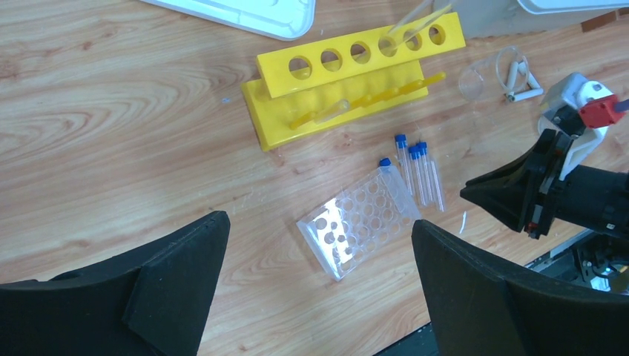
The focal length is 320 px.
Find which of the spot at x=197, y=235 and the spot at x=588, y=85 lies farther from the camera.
The spot at x=588, y=85
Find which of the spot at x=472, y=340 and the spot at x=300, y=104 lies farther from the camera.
The spot at x=300, y=104
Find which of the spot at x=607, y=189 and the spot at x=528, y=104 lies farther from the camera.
The spot at x=528, y=104
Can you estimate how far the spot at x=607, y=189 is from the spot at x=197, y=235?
33.7 centimeters
